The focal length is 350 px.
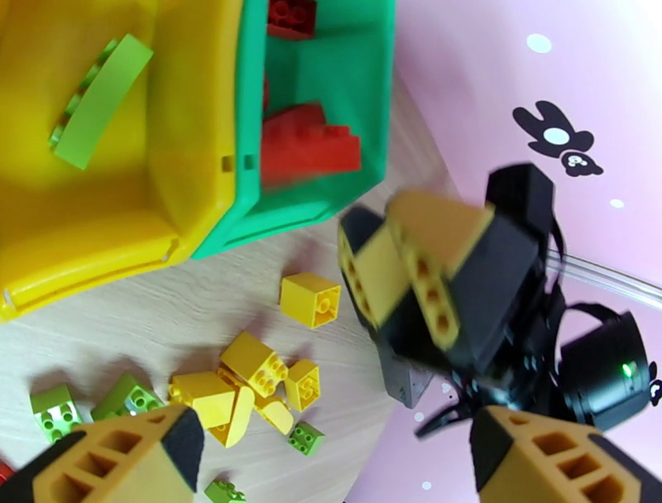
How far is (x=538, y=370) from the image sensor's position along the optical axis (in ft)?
0.531

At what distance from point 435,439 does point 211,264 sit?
0.662m

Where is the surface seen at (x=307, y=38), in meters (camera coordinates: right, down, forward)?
(-0.018, -0.155, 0.209)

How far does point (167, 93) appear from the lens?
0.141m

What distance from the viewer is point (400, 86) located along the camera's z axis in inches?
14.03

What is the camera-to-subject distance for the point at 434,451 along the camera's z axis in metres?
0.654

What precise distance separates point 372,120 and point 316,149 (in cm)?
5.1

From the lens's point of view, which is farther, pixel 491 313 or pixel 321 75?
pixel 321 75

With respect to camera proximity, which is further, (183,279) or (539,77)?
(539,77)

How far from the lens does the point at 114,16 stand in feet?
0.394

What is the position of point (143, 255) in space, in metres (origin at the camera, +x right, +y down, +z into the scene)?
(-0.091, -0.001, 0.148)

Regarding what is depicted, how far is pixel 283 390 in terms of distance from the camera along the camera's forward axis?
1.115 feet

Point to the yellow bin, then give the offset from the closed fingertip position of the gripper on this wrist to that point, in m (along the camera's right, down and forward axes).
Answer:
(190,124), offset (-0.064, -0.106, 0.043)

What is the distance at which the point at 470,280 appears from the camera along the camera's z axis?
0.119 meters

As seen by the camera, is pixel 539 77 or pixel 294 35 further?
pixel 539 77

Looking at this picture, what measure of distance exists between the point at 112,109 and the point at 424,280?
15.4 cm

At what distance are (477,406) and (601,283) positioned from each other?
0.626 metres

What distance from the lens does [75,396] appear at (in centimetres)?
16.2
